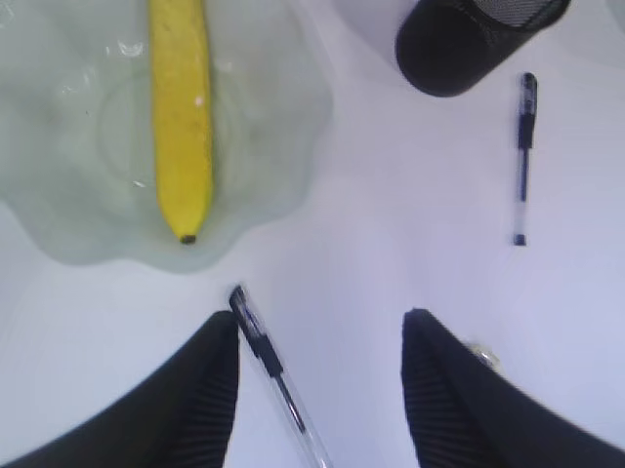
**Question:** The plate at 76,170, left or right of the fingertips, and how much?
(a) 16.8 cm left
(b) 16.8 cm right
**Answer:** a

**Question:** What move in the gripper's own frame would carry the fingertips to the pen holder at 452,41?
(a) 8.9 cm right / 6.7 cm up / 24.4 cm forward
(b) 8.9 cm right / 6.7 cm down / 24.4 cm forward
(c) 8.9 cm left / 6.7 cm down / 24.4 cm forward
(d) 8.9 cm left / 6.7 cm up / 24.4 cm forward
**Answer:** a

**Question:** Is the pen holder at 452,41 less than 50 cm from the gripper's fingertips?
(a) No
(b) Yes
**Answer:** b

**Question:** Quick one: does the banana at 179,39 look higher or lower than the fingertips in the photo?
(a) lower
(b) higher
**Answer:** b

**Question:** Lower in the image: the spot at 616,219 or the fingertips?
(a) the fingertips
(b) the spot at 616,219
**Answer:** a

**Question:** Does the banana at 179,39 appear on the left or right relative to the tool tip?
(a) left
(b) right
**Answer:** a

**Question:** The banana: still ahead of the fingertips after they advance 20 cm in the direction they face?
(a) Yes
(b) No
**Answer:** a

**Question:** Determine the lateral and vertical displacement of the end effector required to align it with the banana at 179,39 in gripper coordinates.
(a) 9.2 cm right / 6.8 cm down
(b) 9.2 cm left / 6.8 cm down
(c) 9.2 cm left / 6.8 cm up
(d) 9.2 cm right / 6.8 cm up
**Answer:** c

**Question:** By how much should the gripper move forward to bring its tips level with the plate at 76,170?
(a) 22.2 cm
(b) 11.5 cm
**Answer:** a

